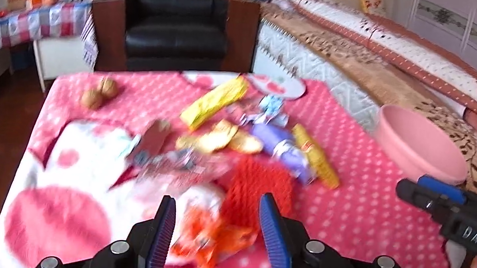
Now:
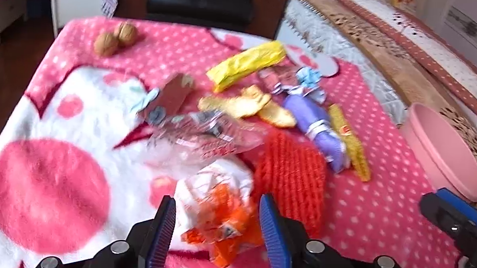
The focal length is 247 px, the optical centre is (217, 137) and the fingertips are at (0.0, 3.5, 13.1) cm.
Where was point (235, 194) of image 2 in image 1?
[206, 213]
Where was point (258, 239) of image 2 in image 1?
[234, 248]
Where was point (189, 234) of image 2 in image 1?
[176, 248]
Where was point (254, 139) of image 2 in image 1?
[222, 167]
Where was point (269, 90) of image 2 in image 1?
[236, 123]
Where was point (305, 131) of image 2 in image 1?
[271, 153]
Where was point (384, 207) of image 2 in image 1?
[357, 208]
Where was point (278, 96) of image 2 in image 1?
[245, 126]
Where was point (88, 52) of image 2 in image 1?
[77, 108]
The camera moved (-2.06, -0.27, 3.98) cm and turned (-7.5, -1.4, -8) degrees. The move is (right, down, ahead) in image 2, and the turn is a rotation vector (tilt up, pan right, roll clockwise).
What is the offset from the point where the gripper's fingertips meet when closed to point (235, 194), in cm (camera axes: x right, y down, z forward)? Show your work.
In image 1: (206, 213)
Lens distortion: small
With the camera's turn undone = (206, 213) rotated by (7.5, 1.4, 8) degrees = (204, 177)
Disparity in x = 204 - 235 = -31 px
Pixels from centre = 204 - 217 = -13 px
Depth = (focal length × move right - pixels from centre × move ahead) / disparity = (247 × (-2.06) - (-13) × 3.98) / (-31) = (-508.82 - (-51.74)) / (-31) = -457.08 / (-31) = 14.7 cm
Right of the camera = (x - centre x) × depth / focal length = (235 - 217) × 14.7 / 247 = 1.1 cm
Down from the camera = (y - centre y) × depth / focal length = (194 - 137) × 14.7 / 247 = 3.4 cm
From the fingertips = (right, down, depth) - fingertips = (1.1, 3.4, 14.7) - (0.0, 3.5, 13.1) = (1.1, -0.1, 1.6) cm
Between the fingers? no
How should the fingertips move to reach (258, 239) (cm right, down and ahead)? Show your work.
In image 1: (234, 248)
Lens distortion: too large to triangulate
Depth by eye ≈ 14.7 cm
Right of the camera ≈ 2.6 cm
Down from the camera ≈ 6.5 cm
From the fingertips = (right, down, depth) - fingertips = (2.6, 6.5, 14.7) - (0.0, 3.5, 13.1) = (2.6, 3.0, 1.6) cm
Between the fingers? no
